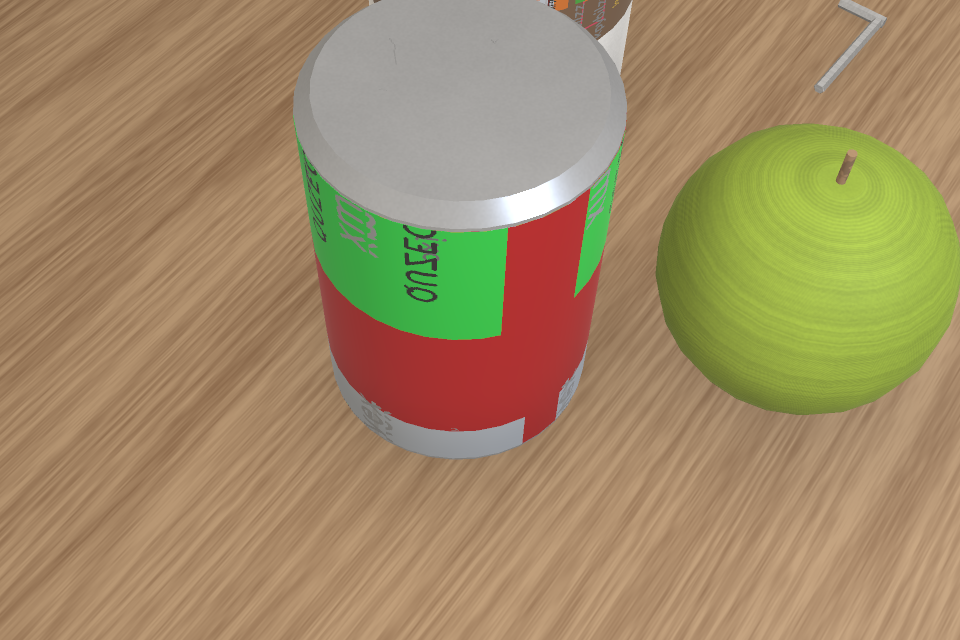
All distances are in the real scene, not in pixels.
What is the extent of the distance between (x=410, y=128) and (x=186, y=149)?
0.541 ft

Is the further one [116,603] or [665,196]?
[665,196]

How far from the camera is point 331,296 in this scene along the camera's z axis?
289 millimetres

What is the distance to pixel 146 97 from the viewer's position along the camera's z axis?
0.40 meters

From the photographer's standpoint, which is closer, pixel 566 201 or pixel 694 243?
pixel 566 201

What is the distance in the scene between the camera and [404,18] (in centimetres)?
26.8

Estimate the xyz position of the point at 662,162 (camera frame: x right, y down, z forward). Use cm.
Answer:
(6.1, -5.3, 39.2)

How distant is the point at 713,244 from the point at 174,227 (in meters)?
0.17

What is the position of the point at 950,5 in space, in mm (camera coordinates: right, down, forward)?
(176, -118, 439)

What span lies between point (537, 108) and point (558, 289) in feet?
0.14

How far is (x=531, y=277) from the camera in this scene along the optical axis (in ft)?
0.85

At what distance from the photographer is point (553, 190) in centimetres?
24.2

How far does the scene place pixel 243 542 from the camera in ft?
1.03

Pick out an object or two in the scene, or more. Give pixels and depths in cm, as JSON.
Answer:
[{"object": "can", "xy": [459, 213], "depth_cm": 23.9}]

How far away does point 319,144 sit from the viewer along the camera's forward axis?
248 mm

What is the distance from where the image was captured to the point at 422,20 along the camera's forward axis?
0.27 meters

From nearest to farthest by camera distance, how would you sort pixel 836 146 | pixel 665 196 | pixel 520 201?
pixel 520 201 → pixel 836 146 → pixel 665 196

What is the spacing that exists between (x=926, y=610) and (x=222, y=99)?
0.898ft
